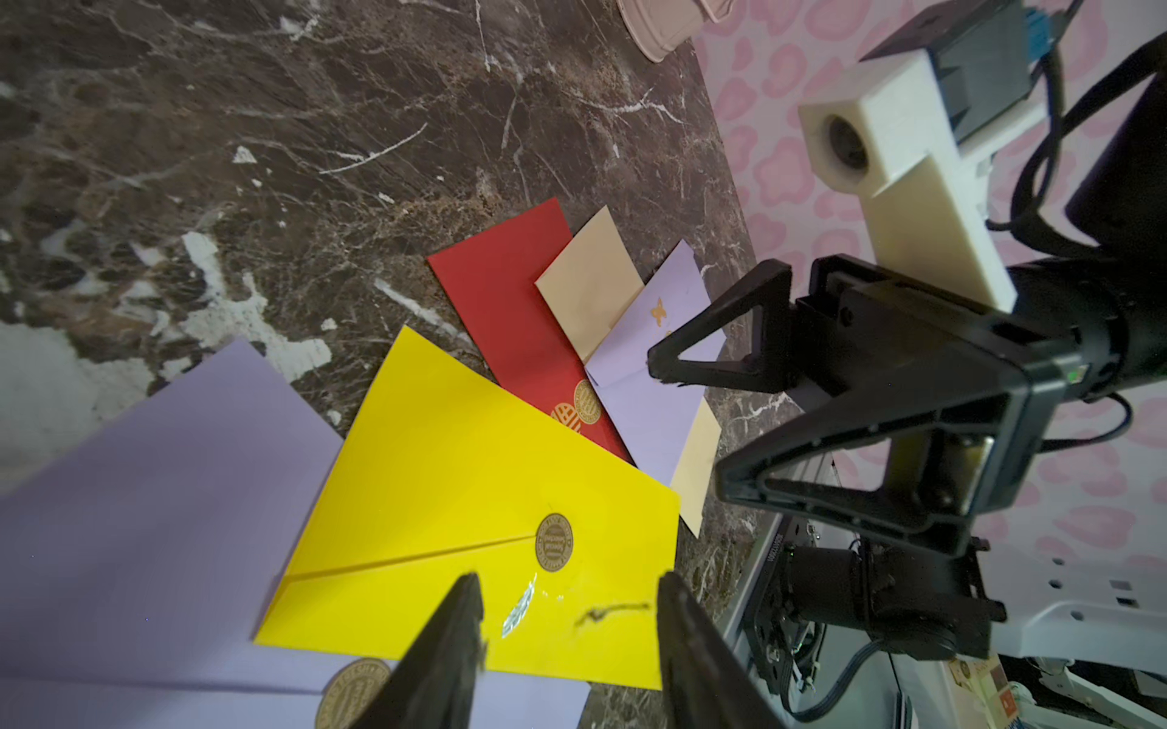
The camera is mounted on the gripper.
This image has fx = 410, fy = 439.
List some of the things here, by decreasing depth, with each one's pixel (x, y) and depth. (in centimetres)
1. beige envelope: [588, 287]; 27.1 cm
2. red envelope: [489, 277]; 21.4 cm
3. yellow envelope: [442, 473]; 17.7 cm
4. purple envelope: [140, 568]; 11.0 cm

